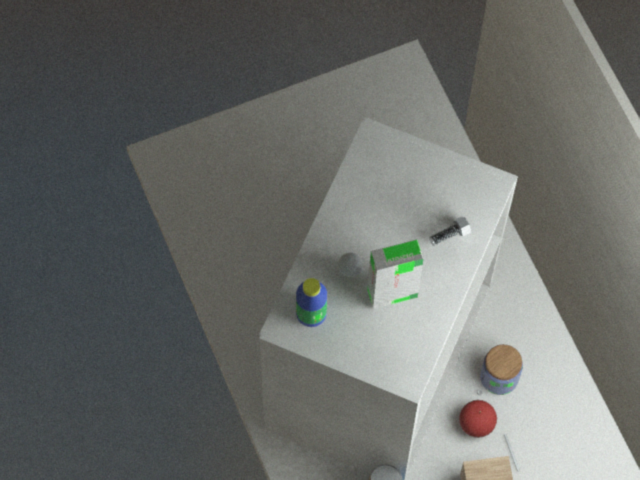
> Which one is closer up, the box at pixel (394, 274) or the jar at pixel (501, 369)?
box
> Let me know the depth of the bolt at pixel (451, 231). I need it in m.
3.31
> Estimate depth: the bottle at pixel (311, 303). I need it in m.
3.17
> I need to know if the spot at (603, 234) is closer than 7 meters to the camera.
Yes.
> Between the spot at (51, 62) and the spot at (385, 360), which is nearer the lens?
spot at (385, 360)
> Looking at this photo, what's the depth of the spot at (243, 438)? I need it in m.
4.70
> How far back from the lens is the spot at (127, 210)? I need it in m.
4.96
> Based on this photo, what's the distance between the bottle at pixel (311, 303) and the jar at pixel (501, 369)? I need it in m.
0.65
